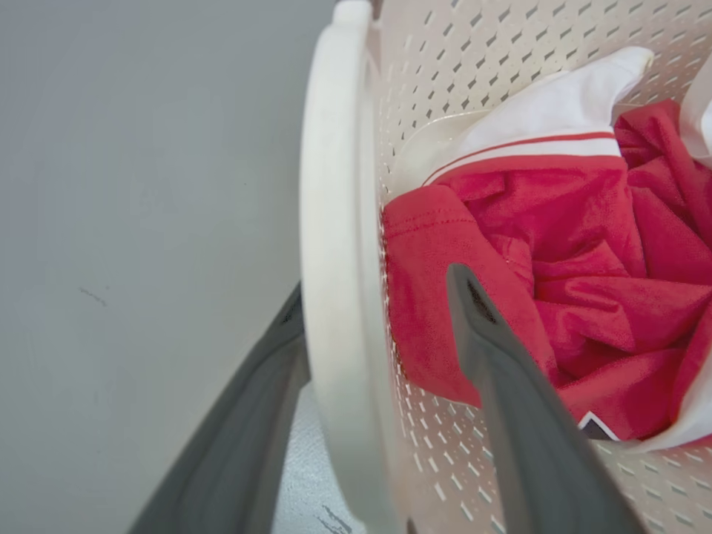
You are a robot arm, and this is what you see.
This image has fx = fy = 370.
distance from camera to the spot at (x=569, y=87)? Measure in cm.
roughly 14.3 centimetres
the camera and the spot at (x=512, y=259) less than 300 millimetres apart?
yes
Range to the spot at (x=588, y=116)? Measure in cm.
roughly 14.1 centimetres
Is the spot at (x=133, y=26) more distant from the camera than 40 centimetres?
no
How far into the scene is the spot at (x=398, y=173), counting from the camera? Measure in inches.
roughly 6.8 inches
